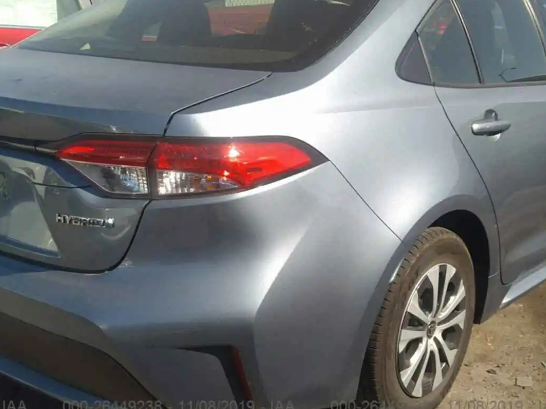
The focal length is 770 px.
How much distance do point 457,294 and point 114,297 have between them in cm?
132

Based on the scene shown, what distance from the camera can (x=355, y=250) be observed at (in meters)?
2.27

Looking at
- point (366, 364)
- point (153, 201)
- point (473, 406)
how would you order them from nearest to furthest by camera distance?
point (153, 201) → point (366, 364) → point (473, 406)

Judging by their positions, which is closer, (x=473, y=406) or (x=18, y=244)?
(x=18, y=244)

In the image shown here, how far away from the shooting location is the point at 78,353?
2.14 metres

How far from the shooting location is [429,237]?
2.56 m

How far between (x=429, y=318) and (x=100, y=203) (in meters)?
1.25

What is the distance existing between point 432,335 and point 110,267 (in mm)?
1224

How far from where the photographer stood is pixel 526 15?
3.36 metres

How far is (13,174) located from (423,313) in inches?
55.5

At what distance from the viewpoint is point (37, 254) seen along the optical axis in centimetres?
223

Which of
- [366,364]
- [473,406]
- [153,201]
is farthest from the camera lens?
[473,406]

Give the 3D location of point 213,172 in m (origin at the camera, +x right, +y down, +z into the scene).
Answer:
(-0.16, -0.09, 2.05)

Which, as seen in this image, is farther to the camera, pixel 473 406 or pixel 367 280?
pixel 473 406

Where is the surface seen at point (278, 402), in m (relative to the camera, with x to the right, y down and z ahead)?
(0.02, 0.58, 2.25)

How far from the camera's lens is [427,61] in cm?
269

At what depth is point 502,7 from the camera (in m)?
3.24

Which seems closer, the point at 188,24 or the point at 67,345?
the point at 67,345

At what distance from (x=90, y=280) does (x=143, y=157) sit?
0.37 m

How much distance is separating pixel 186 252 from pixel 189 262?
30mm

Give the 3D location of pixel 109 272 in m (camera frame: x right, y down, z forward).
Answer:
(-0.44, 0.19, 2.11)

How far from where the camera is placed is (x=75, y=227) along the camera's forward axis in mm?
2133

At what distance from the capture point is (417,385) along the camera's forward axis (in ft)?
8.90
